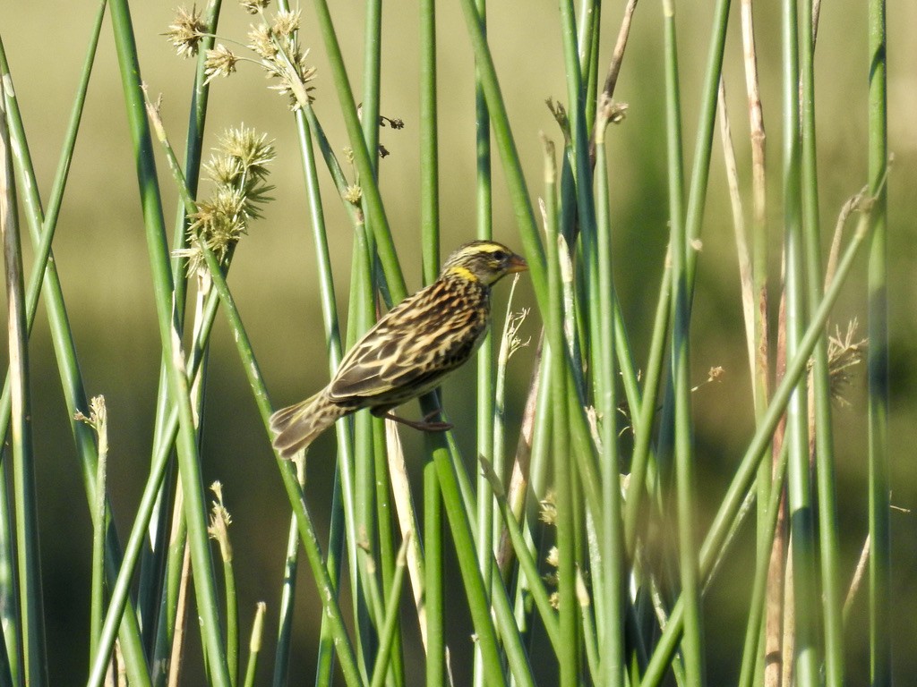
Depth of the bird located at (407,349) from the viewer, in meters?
About 0.661 m.
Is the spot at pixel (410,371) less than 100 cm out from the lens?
Yep.
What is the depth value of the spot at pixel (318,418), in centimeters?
About 64.7 cm.
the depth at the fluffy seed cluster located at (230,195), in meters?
About 0.569 m.
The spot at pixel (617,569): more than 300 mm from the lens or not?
Yep.
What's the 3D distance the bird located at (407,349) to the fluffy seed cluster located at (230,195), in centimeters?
About 12.8 cm.
